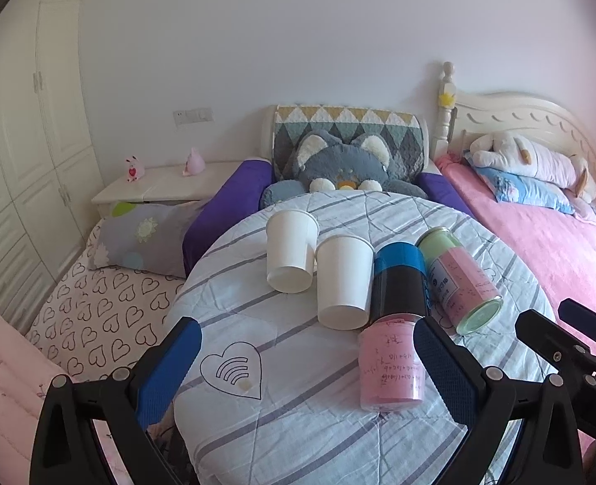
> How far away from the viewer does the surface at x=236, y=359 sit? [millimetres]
234 mm
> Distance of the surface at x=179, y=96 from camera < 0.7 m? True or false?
false
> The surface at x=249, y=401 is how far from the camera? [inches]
8 in
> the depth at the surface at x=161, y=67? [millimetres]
1033 mm
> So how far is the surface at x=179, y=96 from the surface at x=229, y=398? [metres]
1.46 m
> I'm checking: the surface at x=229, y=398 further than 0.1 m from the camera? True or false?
true
